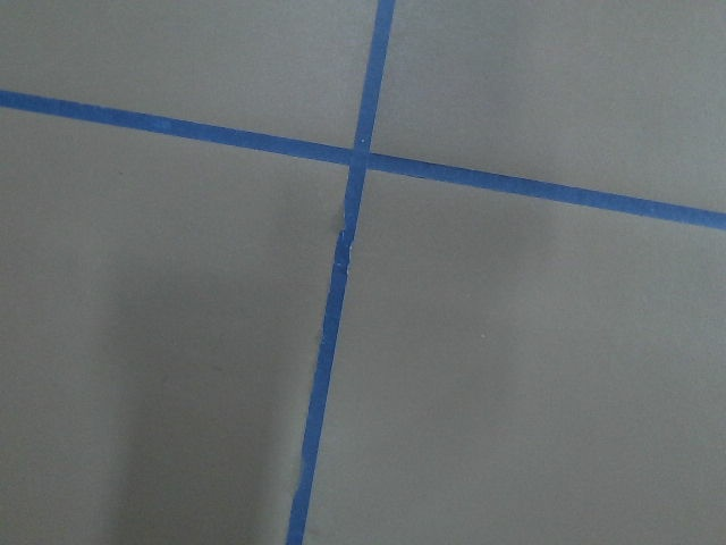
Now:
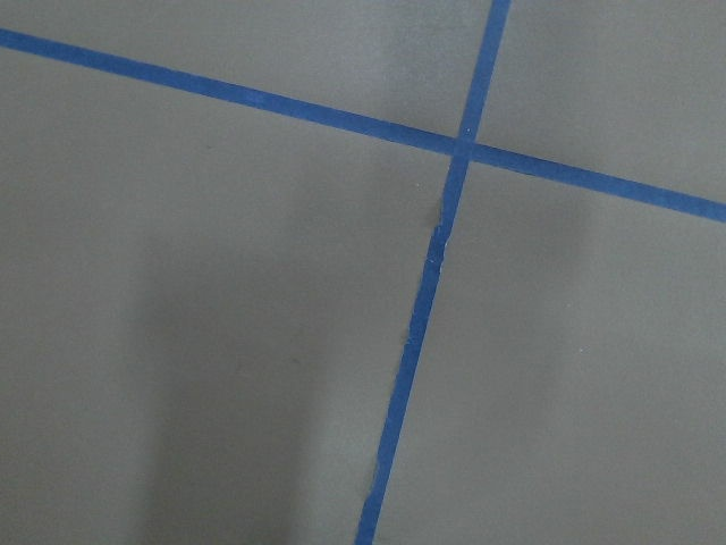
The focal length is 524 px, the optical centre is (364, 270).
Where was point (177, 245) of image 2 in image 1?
[97, 268]
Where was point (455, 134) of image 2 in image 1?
[350, 145]
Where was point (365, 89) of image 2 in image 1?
[264, 108]
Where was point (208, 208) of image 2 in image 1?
[123, 230]
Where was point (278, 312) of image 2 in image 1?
[197, 324]
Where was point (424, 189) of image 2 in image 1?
[326, 197]
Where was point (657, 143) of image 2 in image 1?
[537, 139]
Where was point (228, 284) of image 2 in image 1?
[148, 301]
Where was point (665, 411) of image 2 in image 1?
[567, 387]
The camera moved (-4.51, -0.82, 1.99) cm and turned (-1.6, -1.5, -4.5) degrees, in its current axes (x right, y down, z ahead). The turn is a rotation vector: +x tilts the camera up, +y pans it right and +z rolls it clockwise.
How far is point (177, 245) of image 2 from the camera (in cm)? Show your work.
In image 1: (97, 268)
Lens distortion: small
Corrected for the turn = (97, 268) rotated by (1.6, 1.5, 4.5) degrees = (115, 233)
Disparity in x = 115 − 177 = -62 px
Pixels from centre = 115 − 364 = -249 px
Depth = (focal length × move right − pixels from centre × move ahead) / disparity = (524 × (-4.51) − (-249) × 1.99) / (-62) = (-2363.24 − (-495.51)) / (-62) = -1867.73 / (-62) = 30.1 cm
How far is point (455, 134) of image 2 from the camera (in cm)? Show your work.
In image 1: (350, 145)
Lens distortion: small
Corrected for the turn = (350, 145) rotated by (1.6, 1.5, 4.5) degrees = (374, 129)
Disparity in x = 374 − 455 = -81 px
Pixels from centre = 374 − 364 = 10 px
Depth = (focal length × move right − pixels from centre × move ahead) / disparity = (524 × (-4.51) − 10 × 1.99) / (-81) = (-2363.24 − 19.9) / (-81) = -2383.14 / (-81) = 29.4 cm
